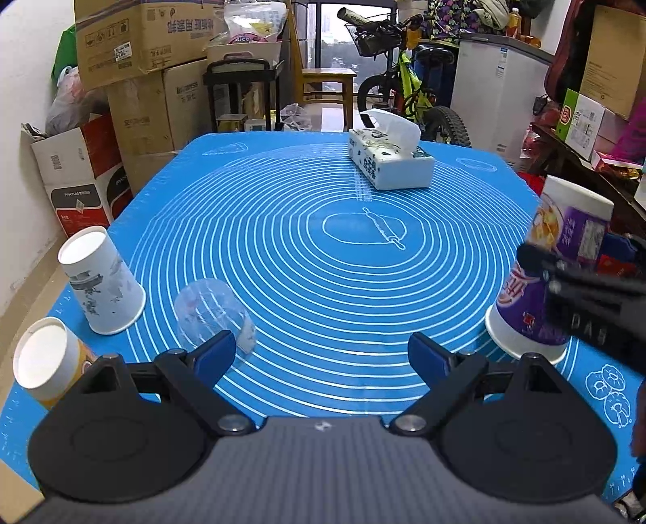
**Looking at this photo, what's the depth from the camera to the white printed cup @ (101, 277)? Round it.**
As far as I can tell, the white printed cup @ (101, 277) is 19 cm from the camera.

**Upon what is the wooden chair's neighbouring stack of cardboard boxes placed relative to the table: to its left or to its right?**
The stack of cardboard boxes is to the left of the table, beyond its far left edge.

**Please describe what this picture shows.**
The picture shows a robotic gripper facing a blue mat with white concentric rings, on which several cups and a tissue box rest, with cardboard boxes, a chair and a bicycle in the background.

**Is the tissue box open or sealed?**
The tissue box is open, with a tissue protruding from its top.

